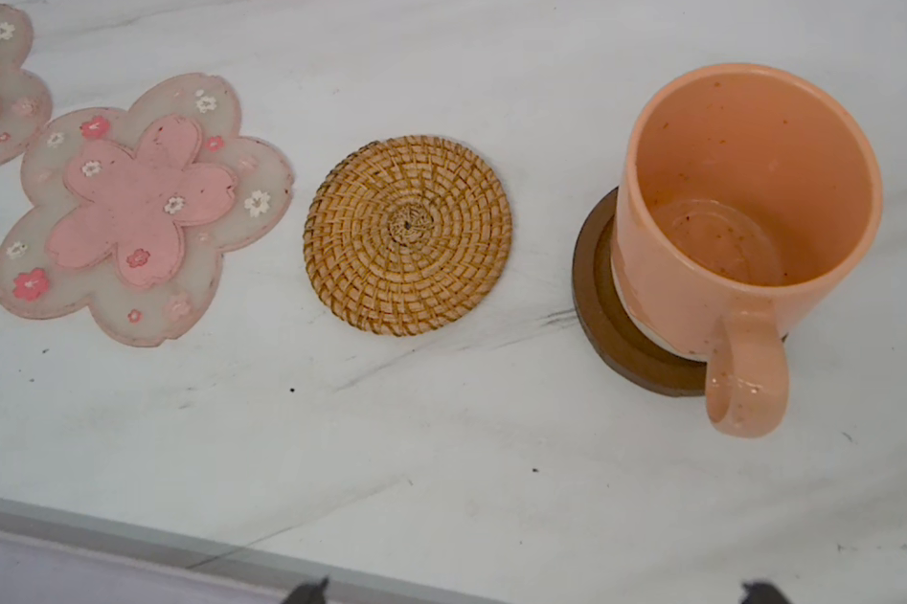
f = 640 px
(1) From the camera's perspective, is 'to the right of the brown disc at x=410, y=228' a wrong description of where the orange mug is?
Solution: no
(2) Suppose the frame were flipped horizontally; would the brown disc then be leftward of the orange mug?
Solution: no
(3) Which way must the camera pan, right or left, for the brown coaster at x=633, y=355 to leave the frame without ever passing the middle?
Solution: left
